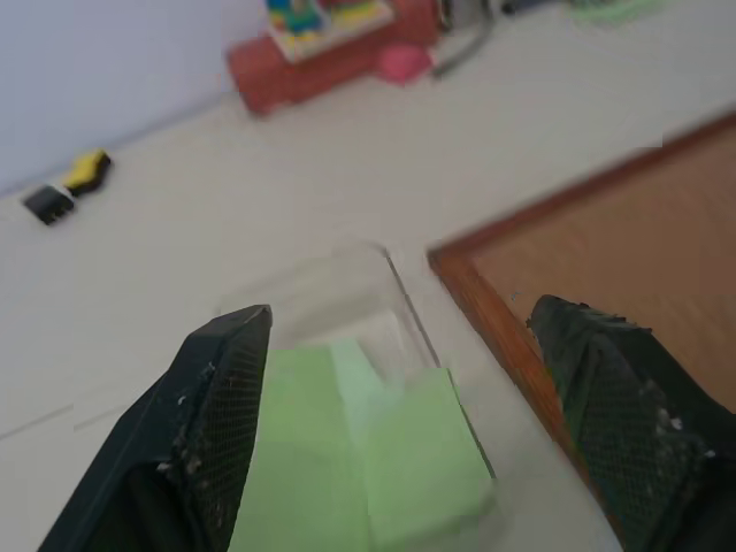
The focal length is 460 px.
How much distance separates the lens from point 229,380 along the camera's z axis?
0.073m

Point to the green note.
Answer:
[358,443]

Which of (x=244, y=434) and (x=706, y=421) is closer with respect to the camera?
(x=706, y=421)

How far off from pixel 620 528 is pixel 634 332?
0.110 ft

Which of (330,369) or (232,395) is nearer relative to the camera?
(232,395)

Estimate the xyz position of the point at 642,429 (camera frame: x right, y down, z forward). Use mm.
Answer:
(40, 22, 65)

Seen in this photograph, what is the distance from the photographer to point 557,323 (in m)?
0.094

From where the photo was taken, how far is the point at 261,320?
0.311ft

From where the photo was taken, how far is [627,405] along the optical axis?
0.224ft

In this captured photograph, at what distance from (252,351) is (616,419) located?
64 mm

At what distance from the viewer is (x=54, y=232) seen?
55.0cm

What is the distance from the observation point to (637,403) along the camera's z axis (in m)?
0.066

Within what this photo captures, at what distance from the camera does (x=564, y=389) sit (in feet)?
0.296

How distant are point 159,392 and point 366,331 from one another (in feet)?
0.800

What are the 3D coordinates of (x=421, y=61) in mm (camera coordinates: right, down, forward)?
(65, -268, 554)

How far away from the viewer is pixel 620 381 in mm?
70
